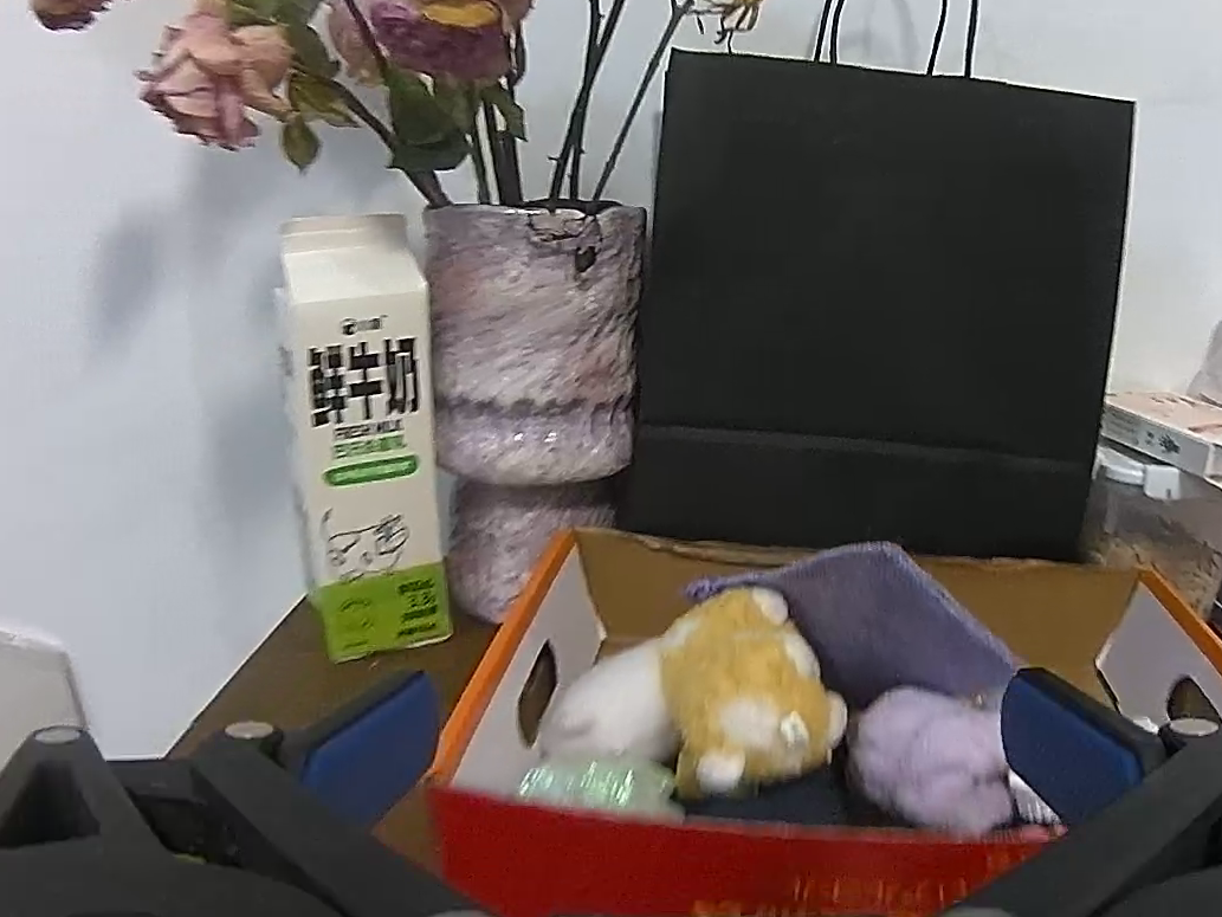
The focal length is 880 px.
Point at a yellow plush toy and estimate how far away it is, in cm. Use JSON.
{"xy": [756, 718], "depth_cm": 29.3}
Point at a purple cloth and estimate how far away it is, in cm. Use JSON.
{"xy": [880, 622], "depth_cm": 33.4}
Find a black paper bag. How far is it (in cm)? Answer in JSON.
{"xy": [880, 291], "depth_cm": 45.0}
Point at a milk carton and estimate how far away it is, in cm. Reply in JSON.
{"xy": [355, 302], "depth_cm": 40.3}
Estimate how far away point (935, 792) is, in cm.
29.9
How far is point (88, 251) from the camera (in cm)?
55.0
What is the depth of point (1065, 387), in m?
0.452
